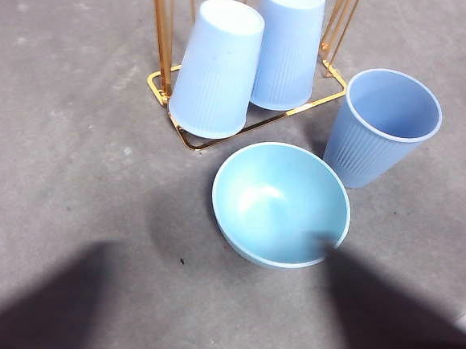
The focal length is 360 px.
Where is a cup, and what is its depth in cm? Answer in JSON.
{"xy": [388, 114], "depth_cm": 36.8}
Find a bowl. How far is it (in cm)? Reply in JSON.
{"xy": [279, 198], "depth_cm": 37.4}
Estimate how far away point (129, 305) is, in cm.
31.9
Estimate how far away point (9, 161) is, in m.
0.388
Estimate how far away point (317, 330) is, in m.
0.316
